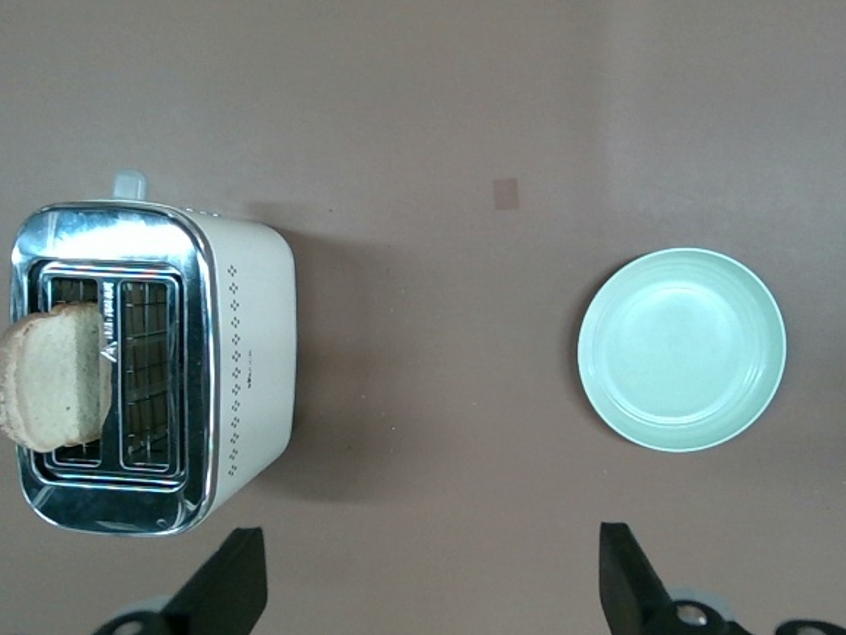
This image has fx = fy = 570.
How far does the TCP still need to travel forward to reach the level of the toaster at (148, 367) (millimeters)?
257
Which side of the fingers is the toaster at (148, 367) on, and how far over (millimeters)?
232 left
